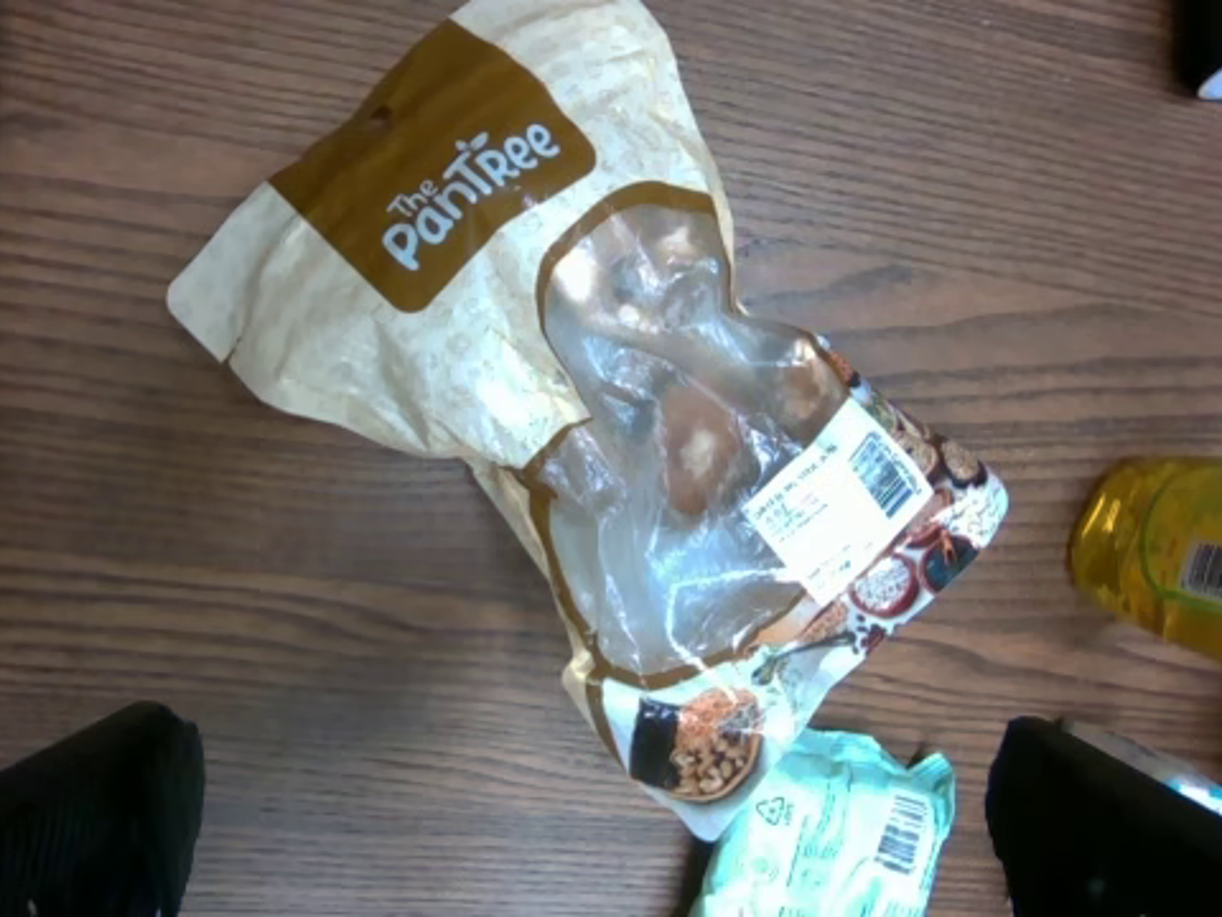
For a two-finger grasp, how wide is the barcode label at pixel (846, 492)?
Answer: Approx. 47mm
Compute the depth of the snack bag at pixel (510, 304) in camera coordinates.
Answer: Approx. 206mm
